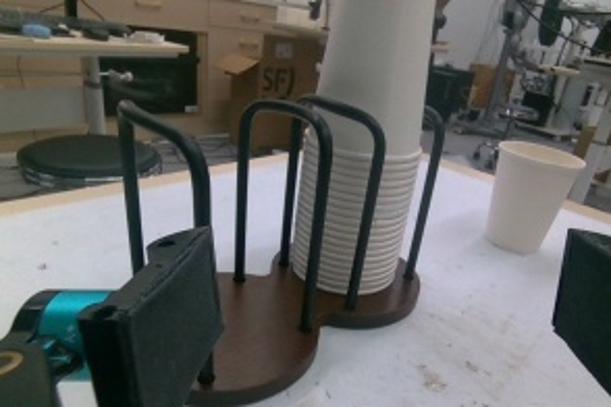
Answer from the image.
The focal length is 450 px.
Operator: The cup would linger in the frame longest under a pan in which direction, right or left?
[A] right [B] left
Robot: A
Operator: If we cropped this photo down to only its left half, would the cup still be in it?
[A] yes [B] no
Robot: B
